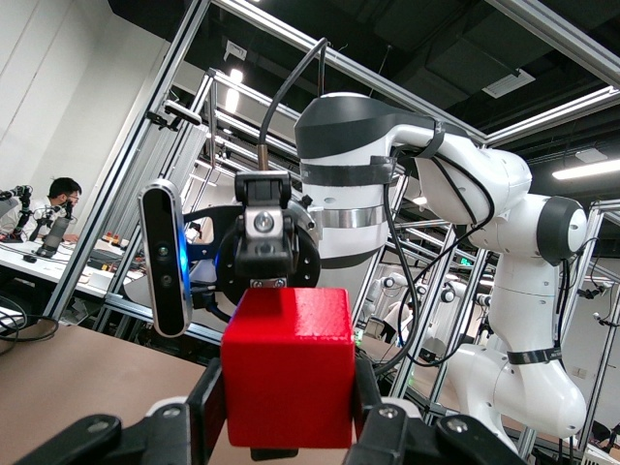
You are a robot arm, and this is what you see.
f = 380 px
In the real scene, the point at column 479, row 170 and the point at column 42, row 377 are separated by 93.1 cm, point to point.
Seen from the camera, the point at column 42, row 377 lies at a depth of 78.8 cm.
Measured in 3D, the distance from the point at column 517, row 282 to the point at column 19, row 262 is 184.6 cm.
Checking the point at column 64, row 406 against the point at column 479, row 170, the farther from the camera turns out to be the point at column 64, row 406.
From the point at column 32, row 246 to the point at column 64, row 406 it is 157.3 cm.
